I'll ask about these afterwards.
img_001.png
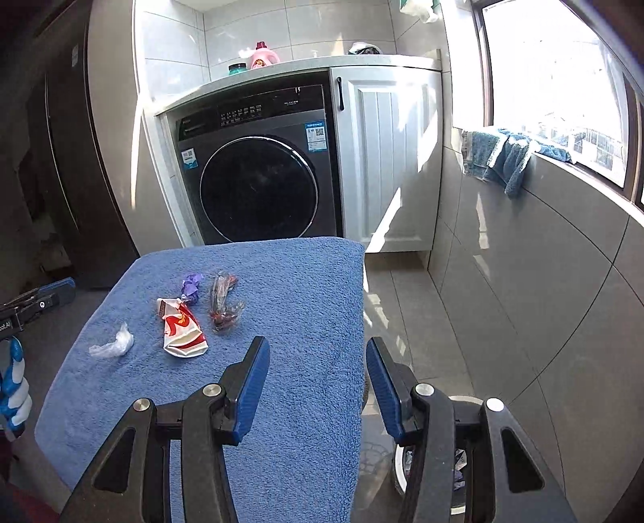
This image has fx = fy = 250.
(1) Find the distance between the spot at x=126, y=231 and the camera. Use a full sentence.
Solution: The camera sees the spot at x=126, y=231 at a depth of 99 centimeters.
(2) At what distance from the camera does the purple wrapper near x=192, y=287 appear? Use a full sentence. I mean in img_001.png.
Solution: The distance between the lens and the purple wrapper near x=192, y=287 is 39 centimeters.
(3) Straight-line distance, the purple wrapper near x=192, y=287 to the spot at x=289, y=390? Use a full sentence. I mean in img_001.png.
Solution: A straight line from the purple wrapper near x=192, y=287 to the spot at x=289, y=390 would be 25 centimeters long.
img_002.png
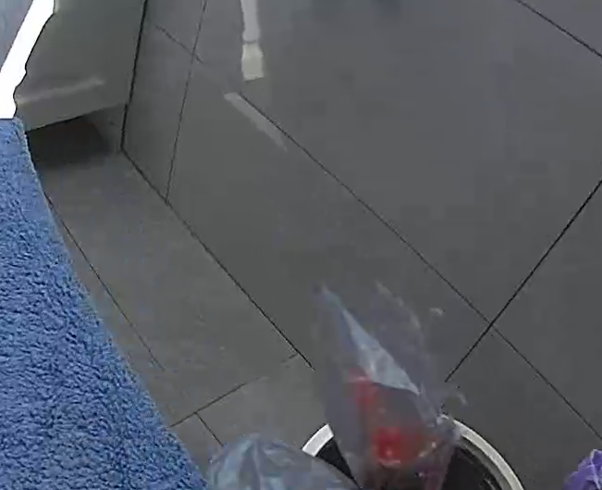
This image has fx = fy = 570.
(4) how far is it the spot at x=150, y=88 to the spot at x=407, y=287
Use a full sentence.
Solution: The 3D distance between the spot at x=150, y=88 and the spot at x=407, y=287 comes to 61 centimeters.
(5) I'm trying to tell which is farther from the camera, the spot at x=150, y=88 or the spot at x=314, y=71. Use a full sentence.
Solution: Comparing the spot at x=150, y=88 with the spot at x=314, y=71, the object at greater depth is the spot at x=150, y=88.
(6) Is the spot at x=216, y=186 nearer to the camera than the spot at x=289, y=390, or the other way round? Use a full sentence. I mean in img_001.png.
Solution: Of the spot at x=289, y=390 and the spot at x=216, y=186, the one in front from the camera's view is the spot at x=289, y=390.
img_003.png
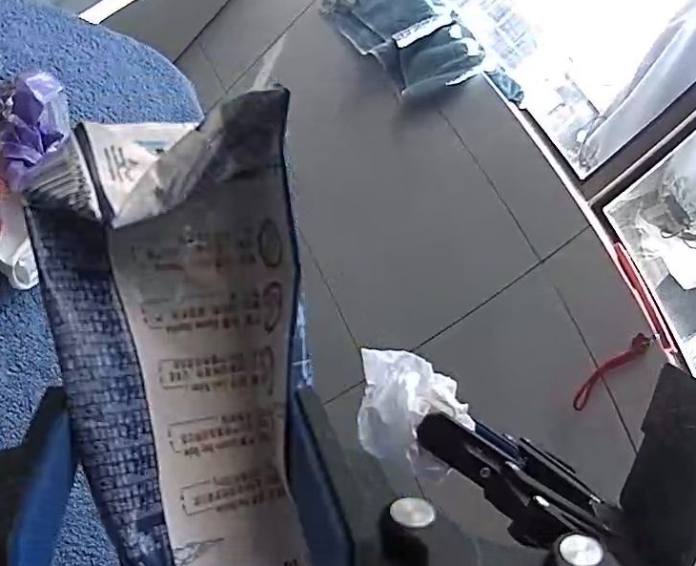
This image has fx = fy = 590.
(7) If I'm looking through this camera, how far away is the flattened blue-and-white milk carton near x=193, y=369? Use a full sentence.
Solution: In this image, the depth of the flattened blue-and-white milk carton near x=193, y=369 is roughly 12 centimeters.
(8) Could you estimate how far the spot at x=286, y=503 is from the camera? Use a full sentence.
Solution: In camera coordinates, the spot at x=286, y=503 has a depth of 13 centimeters.
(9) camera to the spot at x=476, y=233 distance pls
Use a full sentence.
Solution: Along the camera's viewing axis, the spot at x=476, y=233 is 81 centimeters out.
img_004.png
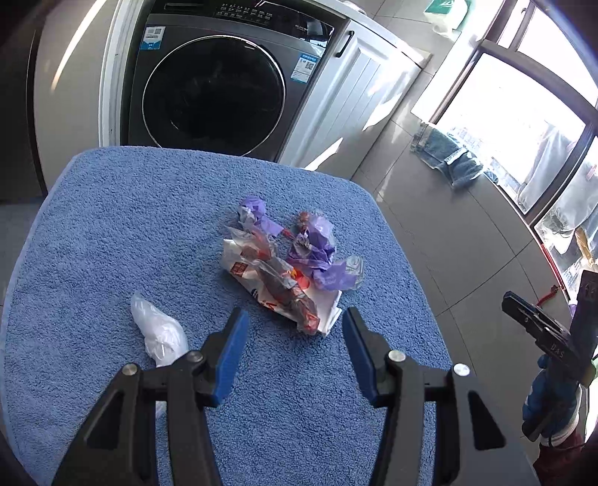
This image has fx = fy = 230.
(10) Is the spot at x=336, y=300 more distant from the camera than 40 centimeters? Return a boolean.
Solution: false
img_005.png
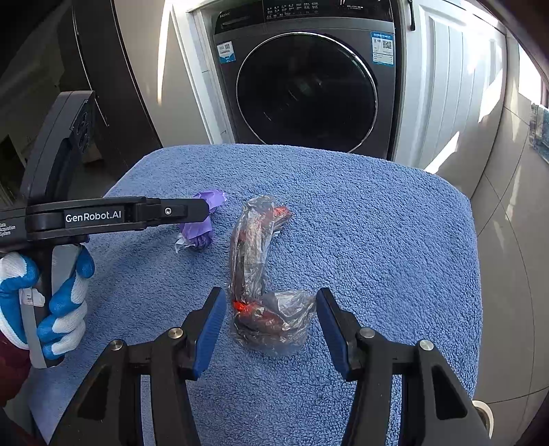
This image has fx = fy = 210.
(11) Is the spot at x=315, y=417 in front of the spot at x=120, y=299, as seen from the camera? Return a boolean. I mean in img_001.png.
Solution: true
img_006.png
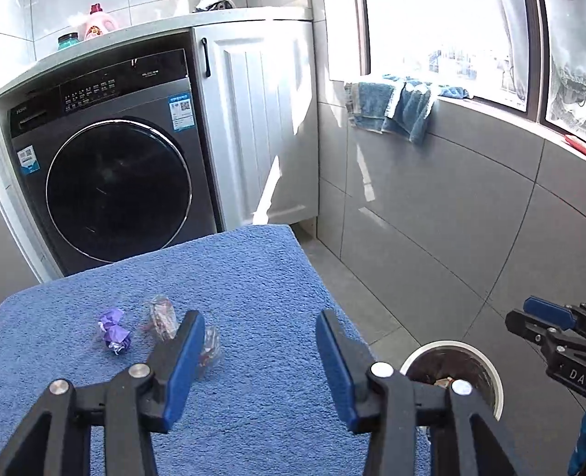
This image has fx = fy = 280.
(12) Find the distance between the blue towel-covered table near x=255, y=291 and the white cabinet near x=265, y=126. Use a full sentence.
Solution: Taking depth into account, the blue towel-covered table near x=255, y=291 and the white cabinet near x=265, y=126 are 69 centimeters apart.
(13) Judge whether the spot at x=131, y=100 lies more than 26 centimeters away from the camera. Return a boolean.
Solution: true
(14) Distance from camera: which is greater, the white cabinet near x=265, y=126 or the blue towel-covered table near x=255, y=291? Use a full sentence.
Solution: Comparing how far the white cabinet near x=265, y=126 and the blue towel-covered table near x=255, y=291 are from the camera, the farther is the white cabinet.
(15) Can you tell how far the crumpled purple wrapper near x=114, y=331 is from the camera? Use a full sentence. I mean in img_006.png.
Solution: Judging by eye, the crumpled purple wrapper near x=114, y=331 is 27 centimeters from the camera.
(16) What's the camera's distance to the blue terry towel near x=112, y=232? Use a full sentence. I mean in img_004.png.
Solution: The distance between the camera and the blue terry towel near x=112, y=232 comes out to 19 centimeters.
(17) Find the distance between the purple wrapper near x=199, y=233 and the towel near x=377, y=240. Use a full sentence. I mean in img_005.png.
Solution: distance from the purple wrapper near x=199, y=233 to the towel near x=377, y=240 is roughly 15 centimeters
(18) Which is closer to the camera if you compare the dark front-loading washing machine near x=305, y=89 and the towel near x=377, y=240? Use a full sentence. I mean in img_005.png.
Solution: In the depth comparison of the dark front-loading washing machine near x=305, y=89 and the towel near x=377, y=240, the closer one is the towel.
